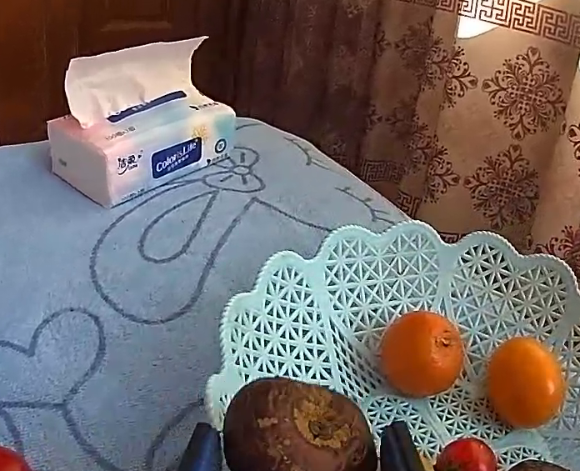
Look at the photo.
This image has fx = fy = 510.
The camera sees the surface at (489, 152) at a depth of seventy-six centimetres.
The camera sees the surface at (151, 209) at a depth of thirty-five centimetres.
The camera sees the surface at (366, 358) at a depth of twenty-four centimetres.
The camera sees the surface at (376, 16) at a depth of ninety-four centimetres.
The camera sees the surface at (124, 458) at a depth of eighteen centimetres.
The camera sees the surface at (11, 246) at a depth of twenty-nine centimetres.
